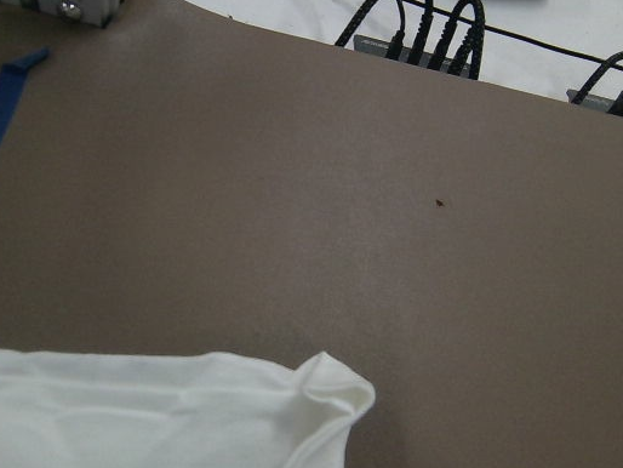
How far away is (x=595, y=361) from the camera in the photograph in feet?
0.768

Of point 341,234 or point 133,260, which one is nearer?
point 133,260

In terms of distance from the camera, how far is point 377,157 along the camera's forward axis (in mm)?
253

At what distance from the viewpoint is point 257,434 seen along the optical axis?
0.168 m

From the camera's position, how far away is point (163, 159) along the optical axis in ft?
0.731

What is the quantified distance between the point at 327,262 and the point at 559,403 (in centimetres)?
10.6

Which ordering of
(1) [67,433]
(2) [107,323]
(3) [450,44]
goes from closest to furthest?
(1) [67,433] < (2) [107,323] < (3) [450,44]

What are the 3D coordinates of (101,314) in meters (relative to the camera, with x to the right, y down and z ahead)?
(-0.072, 0.028, 0.189)

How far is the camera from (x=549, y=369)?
226mm

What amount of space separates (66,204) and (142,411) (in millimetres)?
84

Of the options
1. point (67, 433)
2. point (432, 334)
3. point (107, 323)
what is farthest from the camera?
point (432, 334)

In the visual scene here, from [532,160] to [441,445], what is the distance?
0.150 metres

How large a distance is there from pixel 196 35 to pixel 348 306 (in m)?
0.142

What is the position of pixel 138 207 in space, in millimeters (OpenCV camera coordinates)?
(-65, -10, 210)

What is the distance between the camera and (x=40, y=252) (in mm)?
193

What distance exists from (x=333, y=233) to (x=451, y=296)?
54 mm

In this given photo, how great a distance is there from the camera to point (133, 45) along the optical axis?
9.61 inches

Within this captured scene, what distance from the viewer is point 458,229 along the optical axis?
246 millimetres

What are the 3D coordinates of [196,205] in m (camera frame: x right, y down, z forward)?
(-0.045, -0.011, 0.217)

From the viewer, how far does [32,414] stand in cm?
16.1

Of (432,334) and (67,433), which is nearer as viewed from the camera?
(67,433)

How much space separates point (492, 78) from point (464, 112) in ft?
0.606
